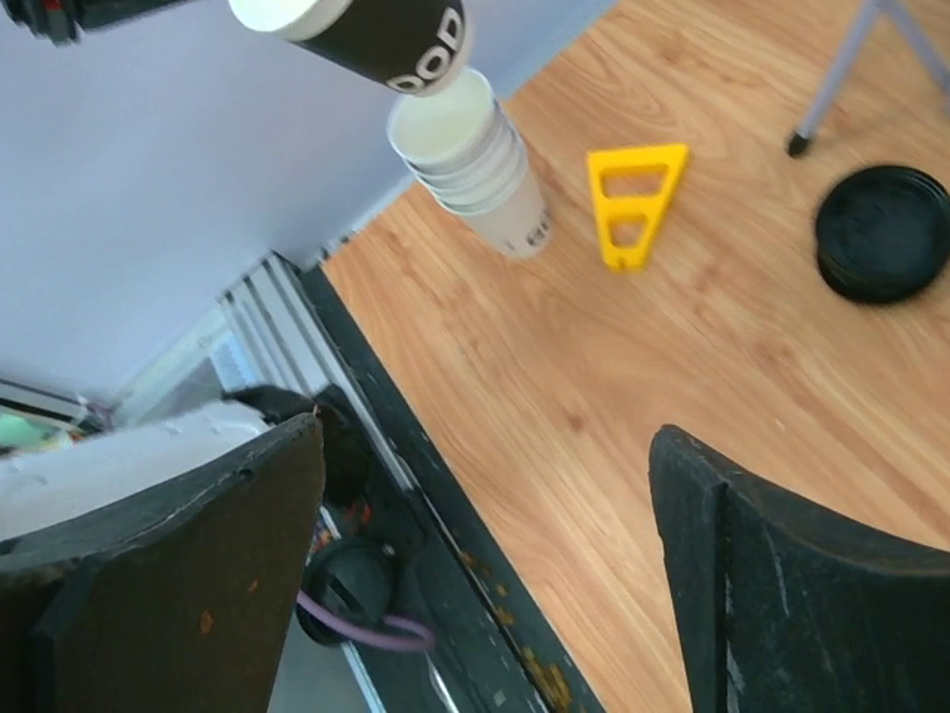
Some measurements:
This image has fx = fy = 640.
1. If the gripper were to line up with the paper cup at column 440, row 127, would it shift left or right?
Left
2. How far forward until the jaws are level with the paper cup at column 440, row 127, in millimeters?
357 millimeters
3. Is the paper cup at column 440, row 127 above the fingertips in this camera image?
Yes
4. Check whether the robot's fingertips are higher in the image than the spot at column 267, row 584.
Yes
